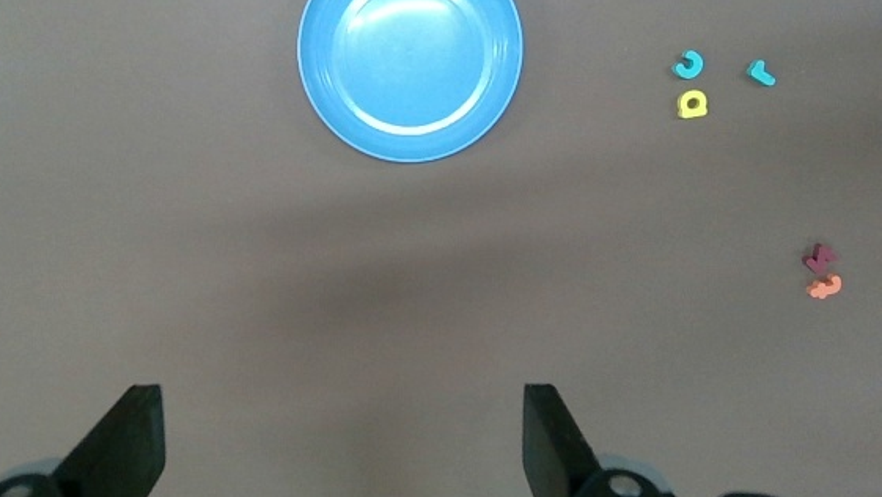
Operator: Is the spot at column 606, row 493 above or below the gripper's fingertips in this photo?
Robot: below
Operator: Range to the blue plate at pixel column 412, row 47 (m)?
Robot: 0.554
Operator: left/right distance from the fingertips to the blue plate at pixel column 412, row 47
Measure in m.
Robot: right by 0.036
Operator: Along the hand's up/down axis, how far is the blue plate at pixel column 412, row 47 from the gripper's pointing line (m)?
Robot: up by 0.136
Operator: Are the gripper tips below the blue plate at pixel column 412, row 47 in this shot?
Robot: yes
